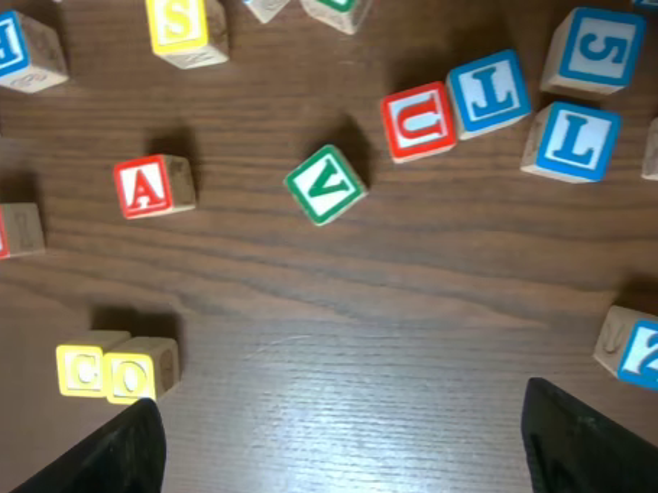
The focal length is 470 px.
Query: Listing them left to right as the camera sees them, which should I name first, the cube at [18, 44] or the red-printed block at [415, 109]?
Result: The cube.
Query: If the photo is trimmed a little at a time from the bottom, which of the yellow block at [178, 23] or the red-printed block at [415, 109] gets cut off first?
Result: The red-printed block.
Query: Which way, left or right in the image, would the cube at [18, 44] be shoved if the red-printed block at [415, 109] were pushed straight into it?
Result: Left.
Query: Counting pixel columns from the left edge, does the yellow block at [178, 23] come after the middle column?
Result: No.
